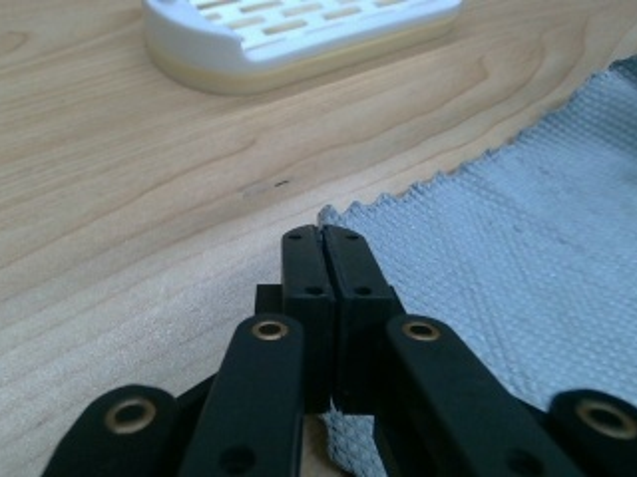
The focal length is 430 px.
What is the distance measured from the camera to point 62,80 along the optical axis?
15.5 cm

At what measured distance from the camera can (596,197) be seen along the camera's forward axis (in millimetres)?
178

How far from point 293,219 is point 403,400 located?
8.3 cm

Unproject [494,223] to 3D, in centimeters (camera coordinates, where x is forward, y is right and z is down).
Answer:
(15.3, 5.9, -0.5)

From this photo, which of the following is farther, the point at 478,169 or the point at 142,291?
the point at 478,169

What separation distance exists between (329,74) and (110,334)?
139 millimetres

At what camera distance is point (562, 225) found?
0.528 feet

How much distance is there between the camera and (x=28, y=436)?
0.091 metres

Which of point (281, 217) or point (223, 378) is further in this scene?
point (281, 217)

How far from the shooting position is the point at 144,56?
0.566 feet

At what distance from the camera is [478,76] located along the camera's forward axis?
0.213 metres

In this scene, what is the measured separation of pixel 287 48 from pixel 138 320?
0.385 ft

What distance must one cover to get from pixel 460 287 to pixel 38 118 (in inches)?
5.89

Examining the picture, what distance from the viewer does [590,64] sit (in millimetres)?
244

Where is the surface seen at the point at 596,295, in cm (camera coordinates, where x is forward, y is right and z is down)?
(13.7, 8.2, 1.7)

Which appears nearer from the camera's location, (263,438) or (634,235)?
(263,438)

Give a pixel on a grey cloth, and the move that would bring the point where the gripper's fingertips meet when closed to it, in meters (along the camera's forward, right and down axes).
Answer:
(542, 259), offset (0.030, 0.072, -0.001)

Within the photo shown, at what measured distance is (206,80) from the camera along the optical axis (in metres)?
0.162
